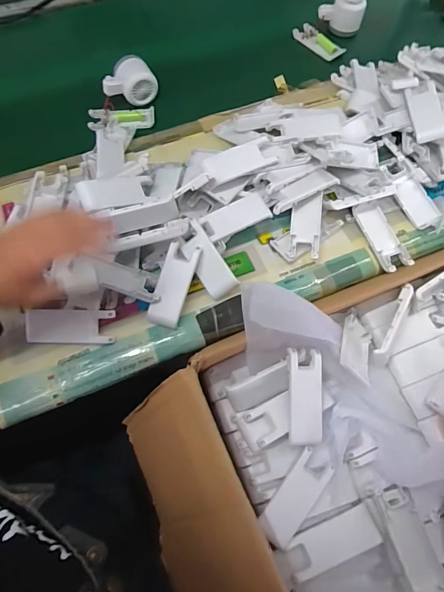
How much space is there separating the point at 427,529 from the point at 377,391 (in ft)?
0.483

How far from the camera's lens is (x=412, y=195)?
528 millimetres

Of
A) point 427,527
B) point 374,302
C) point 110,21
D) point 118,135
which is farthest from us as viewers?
point 110,21

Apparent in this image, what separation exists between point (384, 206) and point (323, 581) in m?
0.472

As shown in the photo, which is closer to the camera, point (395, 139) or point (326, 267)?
point (326, 267)

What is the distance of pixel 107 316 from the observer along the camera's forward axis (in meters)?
0.439

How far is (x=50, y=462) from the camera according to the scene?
0.563 meters

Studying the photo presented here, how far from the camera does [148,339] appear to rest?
0.451m

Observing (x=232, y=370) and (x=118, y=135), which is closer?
(x=232, y=370)

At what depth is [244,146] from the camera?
491 mm

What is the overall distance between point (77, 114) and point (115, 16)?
29.5cm

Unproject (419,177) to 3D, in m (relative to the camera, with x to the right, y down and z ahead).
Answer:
(0.279, -0.167, 0.532)

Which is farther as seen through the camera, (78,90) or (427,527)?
(78,90)

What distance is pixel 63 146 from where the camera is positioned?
2.148 ft

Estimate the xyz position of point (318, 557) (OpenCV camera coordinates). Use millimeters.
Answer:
(102, 276, 399)

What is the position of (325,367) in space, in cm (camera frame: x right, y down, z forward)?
(11.9, 8.3, 43.4)

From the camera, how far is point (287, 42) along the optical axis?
29.25 inches

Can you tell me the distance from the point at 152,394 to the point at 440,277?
37.1 cm

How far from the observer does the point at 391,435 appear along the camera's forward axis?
42.7cm

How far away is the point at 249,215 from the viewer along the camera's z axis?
1.566 ft

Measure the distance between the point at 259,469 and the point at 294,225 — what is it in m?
0.305

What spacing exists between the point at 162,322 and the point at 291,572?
0.988ft

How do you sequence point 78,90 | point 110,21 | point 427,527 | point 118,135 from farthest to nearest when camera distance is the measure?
point 110,21 → point 78,90 → point 118,135 → point 427,527
